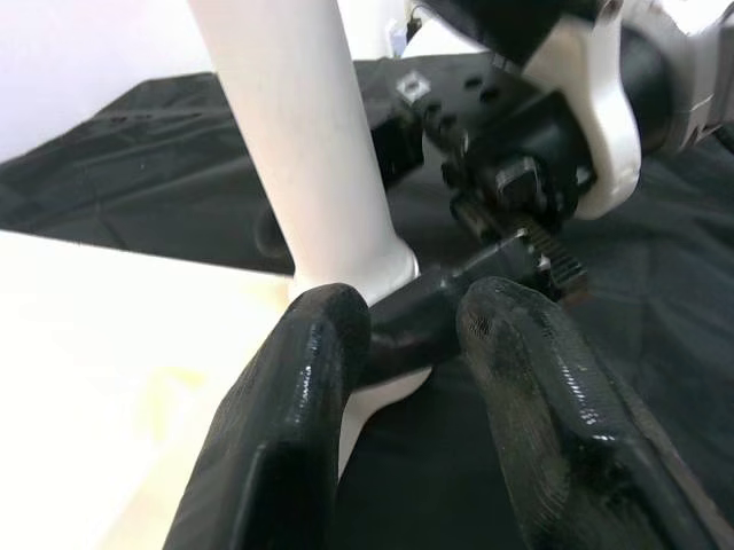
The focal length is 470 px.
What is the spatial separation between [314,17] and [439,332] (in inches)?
3.37

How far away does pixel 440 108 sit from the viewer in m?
0.15

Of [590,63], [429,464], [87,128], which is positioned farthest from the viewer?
[87,128]

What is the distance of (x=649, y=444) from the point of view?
5.5cm

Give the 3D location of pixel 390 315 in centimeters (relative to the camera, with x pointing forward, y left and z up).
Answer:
(12.6, -0.6, -1.1)

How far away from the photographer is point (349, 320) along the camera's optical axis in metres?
0.09

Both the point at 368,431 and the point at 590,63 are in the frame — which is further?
the point at 368,431

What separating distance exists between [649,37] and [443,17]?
0.07 metres

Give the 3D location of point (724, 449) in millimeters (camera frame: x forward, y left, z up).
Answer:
(149, -116, -56)

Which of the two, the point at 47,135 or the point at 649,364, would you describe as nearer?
the point at 649,364

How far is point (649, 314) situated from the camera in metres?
0.19

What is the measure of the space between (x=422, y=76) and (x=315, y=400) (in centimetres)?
13.0

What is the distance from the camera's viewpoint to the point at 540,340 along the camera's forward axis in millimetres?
68

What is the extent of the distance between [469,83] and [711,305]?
13.7 centimetres

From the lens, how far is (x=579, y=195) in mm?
143

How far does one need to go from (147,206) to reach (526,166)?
29.2cm

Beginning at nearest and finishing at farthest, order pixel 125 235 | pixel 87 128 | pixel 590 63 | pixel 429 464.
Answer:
pixel 590 63, pixel 429 464, pixel 125 235, pixel 87 128

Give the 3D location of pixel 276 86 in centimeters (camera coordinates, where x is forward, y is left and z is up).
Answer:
(11.7, 2.3, 4.8)

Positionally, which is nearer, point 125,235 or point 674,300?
point 674,300

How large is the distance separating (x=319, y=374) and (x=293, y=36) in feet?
0.28

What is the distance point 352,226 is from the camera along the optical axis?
142mm

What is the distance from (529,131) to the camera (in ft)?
0.43

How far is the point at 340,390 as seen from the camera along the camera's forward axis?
0.07 meters
